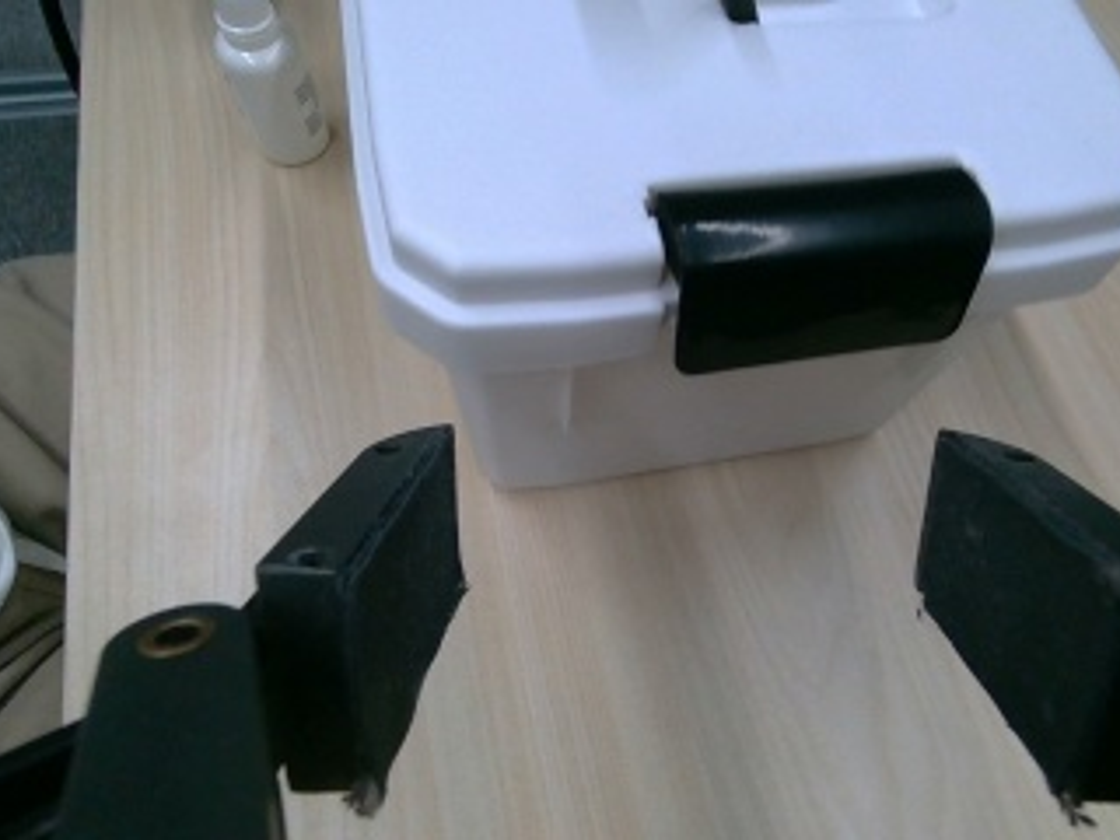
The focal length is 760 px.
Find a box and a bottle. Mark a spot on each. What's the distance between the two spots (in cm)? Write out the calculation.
Box: at (712, 215), depth ≈ 14.7 cm
Bottle: at (257, 50), depth ≈ 27.9 cm
Gap in the image plane ≈ 17.9 cm
Depth gap = 27.9 − 14.7 = 13.2 cm
Total distance = √(gap in the image plane² + depth gap²) = √(17.9² + 13.2²) = 22.2 cm
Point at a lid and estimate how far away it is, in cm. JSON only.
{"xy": [551, 110], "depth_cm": 15.6}
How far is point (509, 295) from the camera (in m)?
0.14
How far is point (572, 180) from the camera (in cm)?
14.9
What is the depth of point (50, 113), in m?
1.10
